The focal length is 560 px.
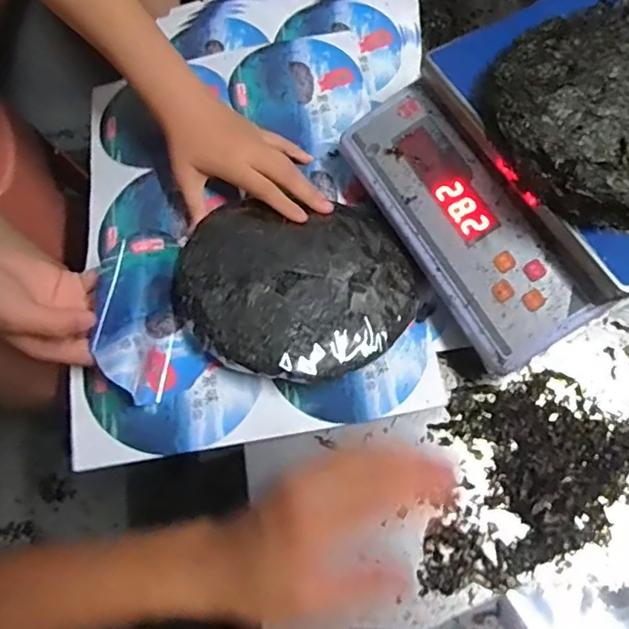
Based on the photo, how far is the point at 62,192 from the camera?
913 mm

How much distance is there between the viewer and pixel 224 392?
495mm

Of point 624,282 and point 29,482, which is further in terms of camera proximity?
point 29,482

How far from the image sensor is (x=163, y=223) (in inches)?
22.20

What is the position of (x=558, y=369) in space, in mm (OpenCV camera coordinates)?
(221, 50, 490)

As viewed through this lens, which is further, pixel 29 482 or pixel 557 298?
pixel 29 482

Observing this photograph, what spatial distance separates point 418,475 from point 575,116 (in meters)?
0.32

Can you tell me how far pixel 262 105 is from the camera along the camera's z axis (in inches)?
24.26

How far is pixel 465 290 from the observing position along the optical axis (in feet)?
1.53

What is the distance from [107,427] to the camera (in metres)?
0.48

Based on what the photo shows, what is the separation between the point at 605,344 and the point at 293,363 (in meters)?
0.29

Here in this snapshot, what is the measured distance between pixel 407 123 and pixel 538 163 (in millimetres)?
153

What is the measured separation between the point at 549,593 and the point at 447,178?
355mm

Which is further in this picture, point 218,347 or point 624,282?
point 218,347

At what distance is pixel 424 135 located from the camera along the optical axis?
0.51m

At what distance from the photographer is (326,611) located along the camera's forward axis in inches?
17.74

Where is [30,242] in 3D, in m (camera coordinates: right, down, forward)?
(-0.413, -0.108, 0.848)

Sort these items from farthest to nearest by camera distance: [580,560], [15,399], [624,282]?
1. [15,399]
2. [580,560]
3. [624,282]

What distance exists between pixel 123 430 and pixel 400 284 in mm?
265

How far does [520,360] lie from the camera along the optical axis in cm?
44.7

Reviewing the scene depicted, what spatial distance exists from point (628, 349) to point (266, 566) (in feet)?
1.22

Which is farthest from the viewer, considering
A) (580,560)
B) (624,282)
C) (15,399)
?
(15,399)

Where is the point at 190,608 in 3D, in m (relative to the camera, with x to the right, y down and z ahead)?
(-0.072, 0.174, 0.349)
